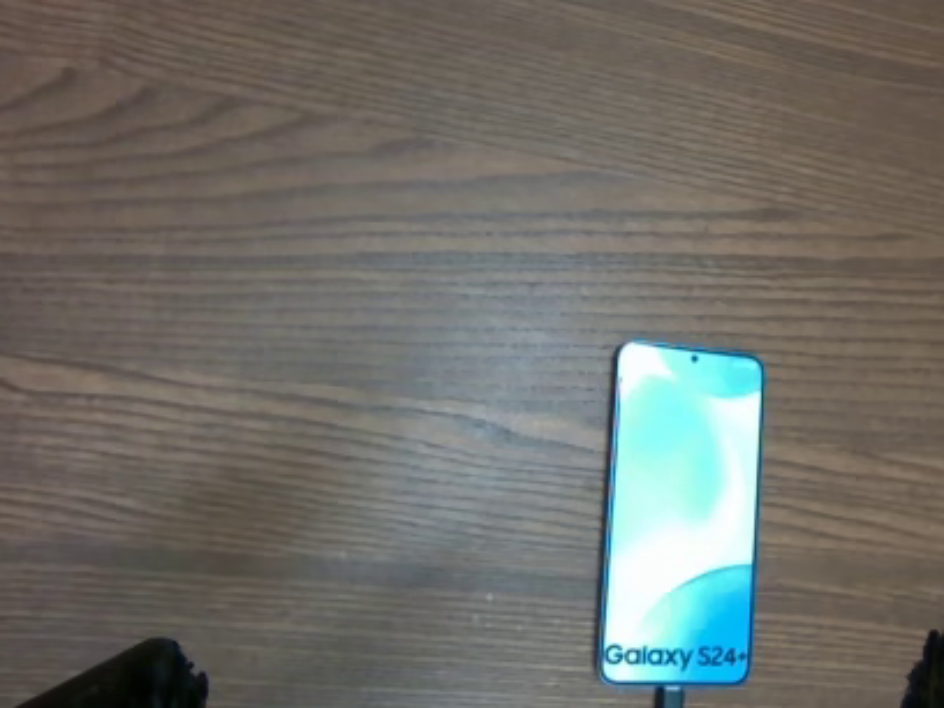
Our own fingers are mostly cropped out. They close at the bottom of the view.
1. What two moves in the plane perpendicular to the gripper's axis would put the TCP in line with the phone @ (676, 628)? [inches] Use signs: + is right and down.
(2, 7)
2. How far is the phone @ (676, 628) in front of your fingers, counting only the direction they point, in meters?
0.20
